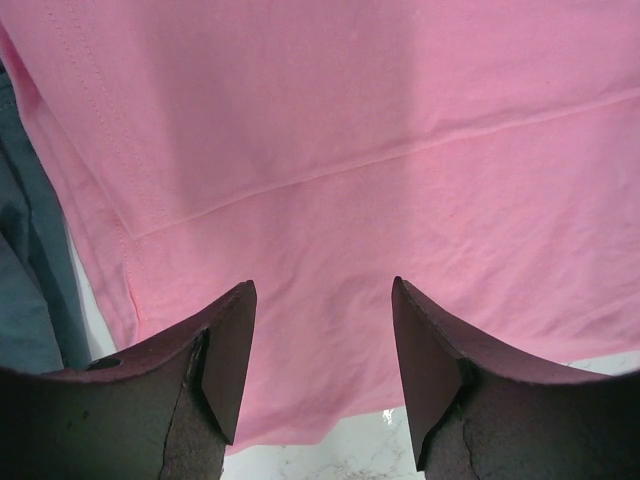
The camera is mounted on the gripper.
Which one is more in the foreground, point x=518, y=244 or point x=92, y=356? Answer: point x=92, y=356
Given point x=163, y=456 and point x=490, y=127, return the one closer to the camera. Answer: point x=163, y=456
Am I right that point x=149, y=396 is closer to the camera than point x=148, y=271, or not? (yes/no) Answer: Yes
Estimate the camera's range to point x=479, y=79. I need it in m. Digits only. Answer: 0.198
